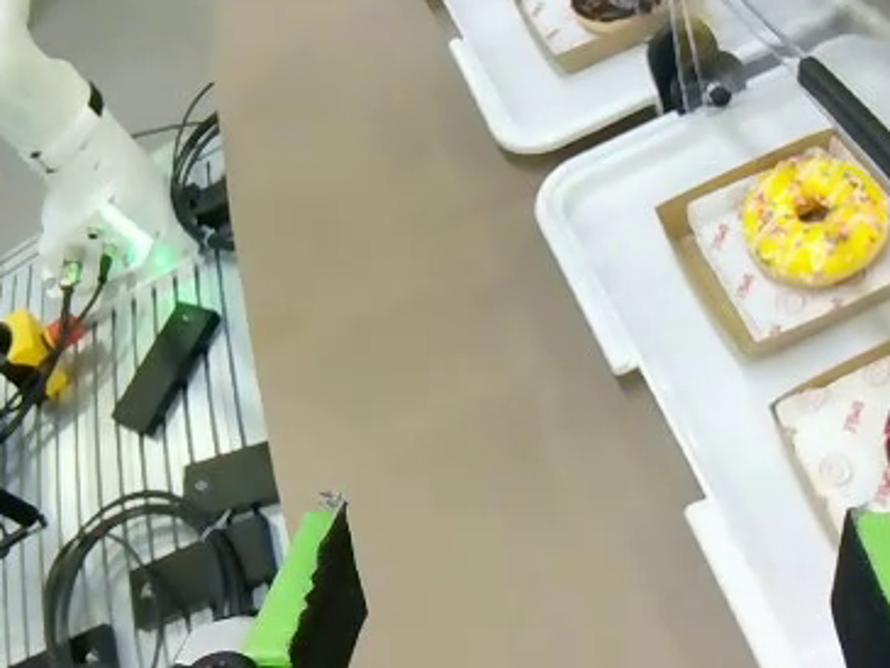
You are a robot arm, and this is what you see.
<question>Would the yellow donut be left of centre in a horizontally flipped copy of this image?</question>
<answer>Yes</answer>
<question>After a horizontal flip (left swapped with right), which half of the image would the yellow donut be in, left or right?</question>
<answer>Left</answer>
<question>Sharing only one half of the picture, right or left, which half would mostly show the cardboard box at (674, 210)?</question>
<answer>Right</answer>
